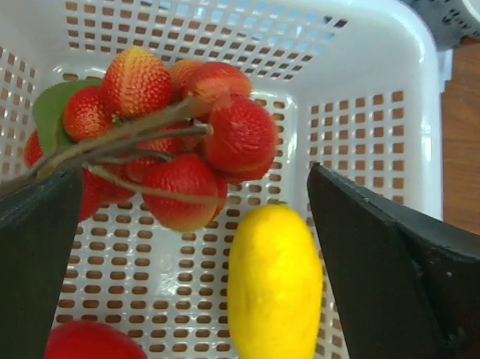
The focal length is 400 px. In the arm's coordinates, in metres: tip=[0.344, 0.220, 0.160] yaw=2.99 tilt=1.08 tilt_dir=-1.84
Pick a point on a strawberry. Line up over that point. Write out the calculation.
Strawberry: pixel (137, 83)
Spot straight below the gripper: (182, 178)
Error right in the image ≈ -0.020 m
Error up in the image ≈ 0.045 m
Image right, in the arm's axes = (cos(yaw), sin(yaw)) = (cos(2.99), sin(2.99)) = (-0.989, 0.151)
Image up, in the arm's axes = (-sin(yaw), cos(yaw)) = (-0.151, -0.989)
Move = error right * image right + error up * image up = -0.020 * (-0.989, 0.151) + 0.045 * (-0.151, -0.989) = (0.013, -0.048) m
New position = tip + move = (0.344, 0.220) + (0.013, -0.048) = (0.357, 0.172) m
Length of the move = sqrt(0.013^2 + (-0.048)^2) = 0.050 m
Lined up to begin with (within 0.02 m)? 0.050 >= 0.02, so no
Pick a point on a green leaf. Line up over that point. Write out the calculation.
Green leaf: pixel (51, 103)
Spot straight below the gripper: (182, 178)
Error right in the image ≈ -0.066 m
Error up in the image ≈ 0.043 m
Image right, in the arm's axes = (cos(yaw), sin(yaw)) = (cos(2.99), sin(2.99)) = (-0.989, 0.151)
Image up, in the arm's axes = (-sin(yaw), cos(yaw)) = (-0.151, -0.989)
Move = error right * image right + error up * image up = -0.066 * (-0.989, 0.151) + 0.043 * (-0.151, -0.989) = (0.059, -0.052) m
New position = tip + move = (0.344, 0.220) + (0.059, -0.052) = (0.403, 0.168) m
Length of the move = sqrt(0.059^2 + (-0.052)^2) = 0.079 m
Lined up to begin with (within 0.02 m)? 0.079 >= 0.02, so no
